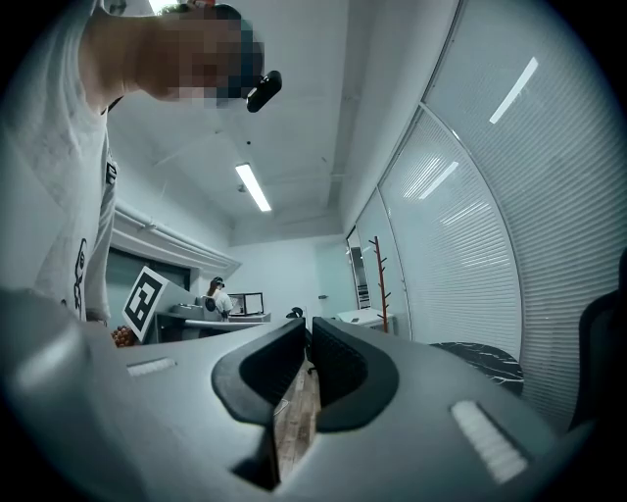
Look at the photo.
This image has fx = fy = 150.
**Question:** camera to the strip light at (254, 186) distance pls
Roughly is fine. Say it as you would aloud.
**Answer:** two hundred thirteen centimetres

**Question:** So is the point at (201, 290) further from the camera than 400 centimetres, would you say? (Y/N)
**Answer:** N

**Question:** Q: distance between the point at (303, 264) and the strip light at (254, 186)? Roughly is fine. Say it as you would aloud.
**Answer:** two hundred thirteen centimetres

**Question:** Tell me how far into the scene the point at (303, 264) sits, measured from the camera. Roughly is fine. Say it as you would aloud.
**Answer:** three hundred sixty-two centimetres

**Question:** camera to the point at (295, 191) distance pls
Roughly is fine. Say it as you would aloud.
**Answer:** three hundred thirty-two centimetres

**Question:** Could you figure out which of the point at (422, 182) and the point at (351, 123) is farther away?
**Answer:** the point at (351, 123)

**Question:** I want to know how far the point at (384, 273) is from the camera. Roughly is fine. Say it as you would aloud.
**Answer:** one hundred eighty-five centimetres

**Question:** Along the viewing direction, how far away is the point at (280, 311)? Roughly is fine. Say it as you would aloud.
**Answer:** three hundred thirty-six centimetres

